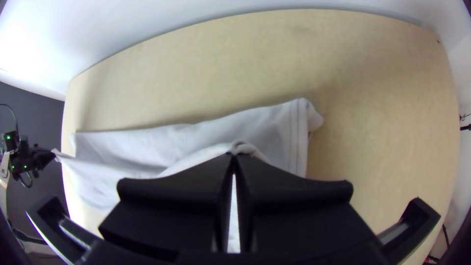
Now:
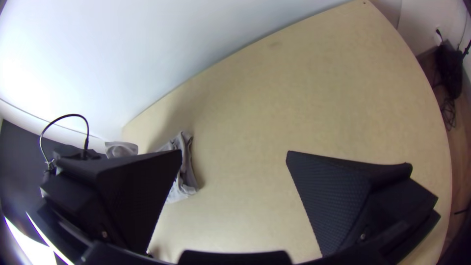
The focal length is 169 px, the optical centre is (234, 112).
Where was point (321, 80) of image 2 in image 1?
[364, 144]
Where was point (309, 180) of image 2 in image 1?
on the gripper
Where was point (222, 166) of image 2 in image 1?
hidden
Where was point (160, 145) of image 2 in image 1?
[90, 129]
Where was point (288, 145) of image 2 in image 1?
hidden
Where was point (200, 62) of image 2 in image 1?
[160, 17]
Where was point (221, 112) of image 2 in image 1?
[165, 124]
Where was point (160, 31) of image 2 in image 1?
out of view
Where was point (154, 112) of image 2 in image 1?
[93, 76]
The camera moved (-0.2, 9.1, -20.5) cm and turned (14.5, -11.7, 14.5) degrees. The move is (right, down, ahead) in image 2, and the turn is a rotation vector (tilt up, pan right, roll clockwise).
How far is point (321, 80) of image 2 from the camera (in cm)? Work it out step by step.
Same point in image 1: (364, 144)
Lens distortion: too large to triangulate
Depth by eye: about 30.6 cm
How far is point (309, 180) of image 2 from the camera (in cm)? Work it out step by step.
Same point in image 1: it moves with the camera, so can't triangulate
Depth by eye: about 7.7 cm
